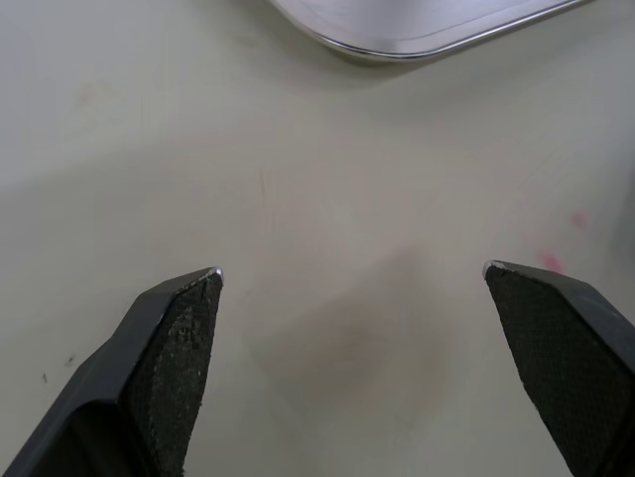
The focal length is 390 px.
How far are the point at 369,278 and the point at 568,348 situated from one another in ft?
0.224

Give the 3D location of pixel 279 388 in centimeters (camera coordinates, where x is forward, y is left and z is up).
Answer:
(10.8, 1.1, -4.2)

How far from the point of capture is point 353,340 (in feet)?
0.391

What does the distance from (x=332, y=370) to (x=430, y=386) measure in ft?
0.094

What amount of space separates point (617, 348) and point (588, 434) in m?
0.016

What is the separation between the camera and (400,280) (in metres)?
0.132

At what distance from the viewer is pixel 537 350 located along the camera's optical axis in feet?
0.259

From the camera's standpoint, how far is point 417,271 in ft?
0.441

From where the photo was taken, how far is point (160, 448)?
62 mm

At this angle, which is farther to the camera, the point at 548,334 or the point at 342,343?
the point at 342,343

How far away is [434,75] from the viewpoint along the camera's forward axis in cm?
18.7

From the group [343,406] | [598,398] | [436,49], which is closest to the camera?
[598,398]

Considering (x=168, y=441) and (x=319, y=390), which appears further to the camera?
(x=319, y=390)

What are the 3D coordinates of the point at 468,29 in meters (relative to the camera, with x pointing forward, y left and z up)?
(0.205, -0.080, 0.110)

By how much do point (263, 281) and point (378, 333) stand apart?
40 mm

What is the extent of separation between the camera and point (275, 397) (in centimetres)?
10.6

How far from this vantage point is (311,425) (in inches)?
4.09

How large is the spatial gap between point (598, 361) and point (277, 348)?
78mm

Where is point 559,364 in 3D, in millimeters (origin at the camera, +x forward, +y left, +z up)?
(72, -45, -24)

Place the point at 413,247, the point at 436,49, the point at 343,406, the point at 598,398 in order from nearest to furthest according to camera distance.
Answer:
the point at 598,398 → the point at 343,406 → the point at 413,247 → the point at 436,49

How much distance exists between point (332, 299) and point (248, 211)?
0.043 meters

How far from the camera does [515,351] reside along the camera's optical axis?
88 millimetres

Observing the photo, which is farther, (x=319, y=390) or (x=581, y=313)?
(x=319, y=390)
